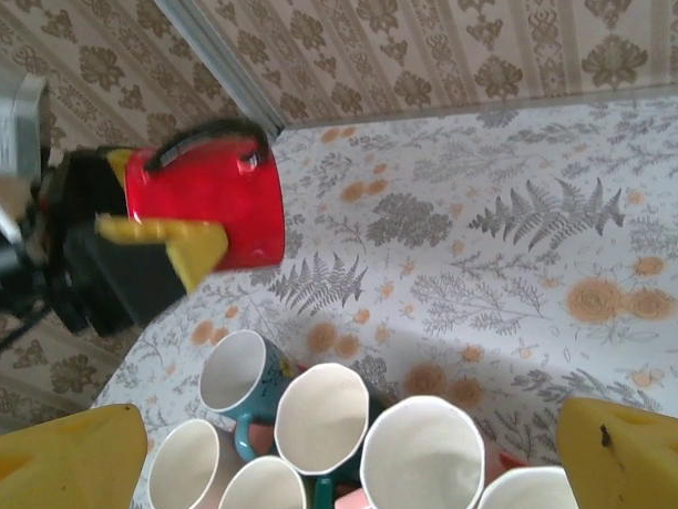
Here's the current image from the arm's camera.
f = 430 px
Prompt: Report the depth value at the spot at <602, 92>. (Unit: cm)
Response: 54.0 cm

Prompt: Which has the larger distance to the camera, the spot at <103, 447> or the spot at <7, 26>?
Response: the spot at <7, 26>

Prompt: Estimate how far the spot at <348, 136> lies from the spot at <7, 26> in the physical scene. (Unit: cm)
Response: 51.0 cm

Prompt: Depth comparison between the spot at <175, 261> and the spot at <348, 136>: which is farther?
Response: the spot at <348, 136>

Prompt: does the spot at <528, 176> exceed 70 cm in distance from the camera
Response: no

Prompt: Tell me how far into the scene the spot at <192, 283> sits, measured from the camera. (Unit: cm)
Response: 23.4 cm

